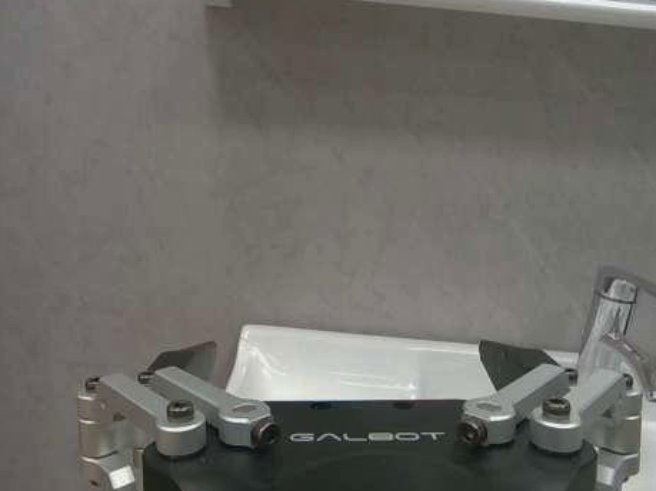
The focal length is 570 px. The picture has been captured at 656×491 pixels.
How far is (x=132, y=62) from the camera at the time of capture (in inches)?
24.41

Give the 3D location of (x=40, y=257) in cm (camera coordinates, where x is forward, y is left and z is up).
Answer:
(66.9, 34.5, -1.5)

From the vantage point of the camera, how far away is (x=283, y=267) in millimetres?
668

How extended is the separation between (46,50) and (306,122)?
11.98 inches

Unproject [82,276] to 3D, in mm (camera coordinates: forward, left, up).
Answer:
(674, 296, -37)

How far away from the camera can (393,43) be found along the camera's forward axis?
0.613 metres

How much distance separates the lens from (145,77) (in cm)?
62.4

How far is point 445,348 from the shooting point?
0.666 meters

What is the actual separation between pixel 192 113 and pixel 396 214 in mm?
260

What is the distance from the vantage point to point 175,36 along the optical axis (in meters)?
0.614

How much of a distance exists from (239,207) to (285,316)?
141 millimetres

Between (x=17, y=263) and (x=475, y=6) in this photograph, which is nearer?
(x=475, y=6)

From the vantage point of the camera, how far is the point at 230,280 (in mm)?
672

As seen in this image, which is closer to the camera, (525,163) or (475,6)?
(475,6)

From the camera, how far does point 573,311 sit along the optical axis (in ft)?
2.223

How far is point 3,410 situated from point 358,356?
1.502ft

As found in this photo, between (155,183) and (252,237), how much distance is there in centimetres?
12.9

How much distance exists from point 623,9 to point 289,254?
41.7cm

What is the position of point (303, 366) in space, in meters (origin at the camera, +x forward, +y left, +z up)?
(0.649, 0.028, -0.137)

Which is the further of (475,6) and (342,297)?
(342,297)

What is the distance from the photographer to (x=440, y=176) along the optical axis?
644 mm
